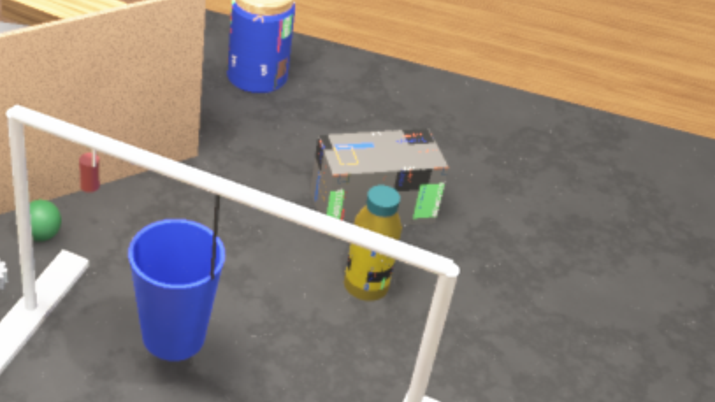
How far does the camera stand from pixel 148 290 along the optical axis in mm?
856

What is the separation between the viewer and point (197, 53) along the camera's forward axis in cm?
109.6

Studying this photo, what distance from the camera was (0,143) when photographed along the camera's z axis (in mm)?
1020

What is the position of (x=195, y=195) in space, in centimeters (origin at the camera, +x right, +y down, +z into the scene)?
(-17.5, -0.5, 114.4)

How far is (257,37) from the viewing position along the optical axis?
1.235 m

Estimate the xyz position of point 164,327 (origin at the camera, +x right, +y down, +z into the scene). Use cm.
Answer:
(-16.2, 10.7, 88.6)

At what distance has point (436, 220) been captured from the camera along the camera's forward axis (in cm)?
116.9

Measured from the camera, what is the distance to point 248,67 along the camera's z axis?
1.265 meters

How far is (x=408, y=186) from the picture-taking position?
1.116 metres

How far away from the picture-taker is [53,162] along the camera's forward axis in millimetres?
1076

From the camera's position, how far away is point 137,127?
1113 millimetres
